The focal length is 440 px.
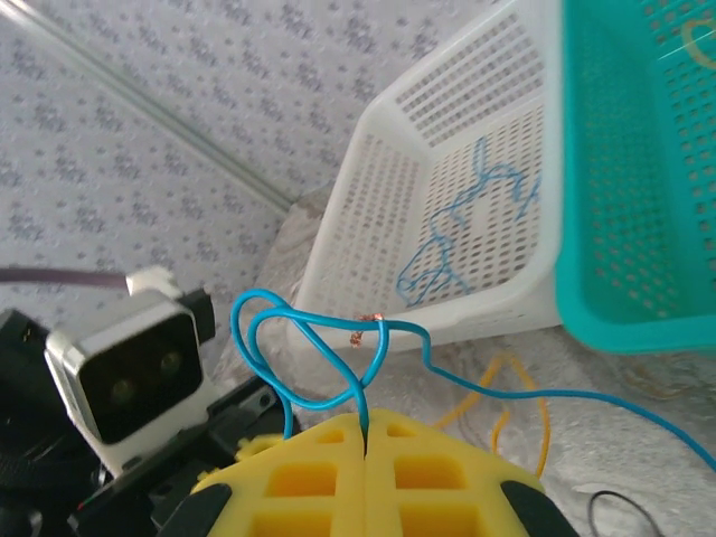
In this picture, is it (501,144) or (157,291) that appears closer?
(157,291)

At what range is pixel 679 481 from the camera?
23.0cm

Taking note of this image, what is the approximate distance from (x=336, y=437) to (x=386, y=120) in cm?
52.1

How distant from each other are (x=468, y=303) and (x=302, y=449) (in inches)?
7.65

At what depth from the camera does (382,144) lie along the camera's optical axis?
546 mm

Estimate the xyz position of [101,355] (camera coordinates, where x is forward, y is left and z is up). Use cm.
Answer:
(13.9, 8.3, -2.8)

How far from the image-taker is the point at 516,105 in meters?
0.482

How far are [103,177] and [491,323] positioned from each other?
709mm

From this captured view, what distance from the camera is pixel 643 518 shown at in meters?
0.233

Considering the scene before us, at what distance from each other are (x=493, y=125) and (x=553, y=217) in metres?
0.302

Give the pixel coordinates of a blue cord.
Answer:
(449, 209)

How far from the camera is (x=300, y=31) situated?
1.860ft

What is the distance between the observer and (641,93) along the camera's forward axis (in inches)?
14.06

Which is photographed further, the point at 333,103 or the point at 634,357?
the point at 333,103

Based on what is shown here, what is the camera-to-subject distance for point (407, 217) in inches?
20.62

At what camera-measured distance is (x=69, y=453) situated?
0.206m

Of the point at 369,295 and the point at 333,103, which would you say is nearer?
the point at 369,295

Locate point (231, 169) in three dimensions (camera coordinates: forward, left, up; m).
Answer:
(0.880, 0.259, 0.201)
